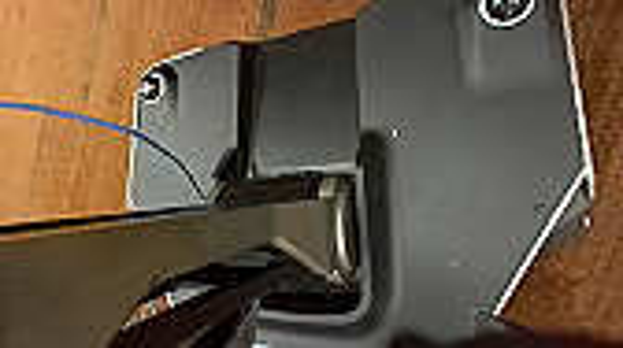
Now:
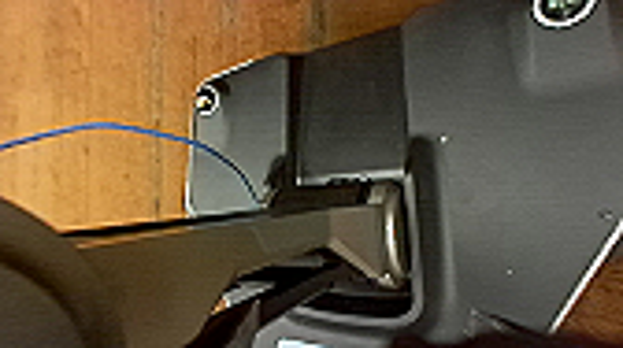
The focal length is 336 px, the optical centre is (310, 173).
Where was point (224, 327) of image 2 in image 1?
on the gripper
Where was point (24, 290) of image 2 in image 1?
on the gripper
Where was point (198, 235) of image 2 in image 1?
on the gripper
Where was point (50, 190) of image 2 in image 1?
out of view
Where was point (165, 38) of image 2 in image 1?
out of view
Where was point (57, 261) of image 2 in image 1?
on the gripper
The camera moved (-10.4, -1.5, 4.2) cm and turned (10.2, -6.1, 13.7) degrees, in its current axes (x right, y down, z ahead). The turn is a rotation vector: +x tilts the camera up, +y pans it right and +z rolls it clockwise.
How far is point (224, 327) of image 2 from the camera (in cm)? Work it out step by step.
Same point in image 1: it moves with the camera, so can't triangulate
Estimated depth ≈ 12.5 cm
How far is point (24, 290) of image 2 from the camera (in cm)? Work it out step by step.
Same point in image 1: it moves with the camera, so can't triangulate
Estimated depth ≈ 10.0 cm
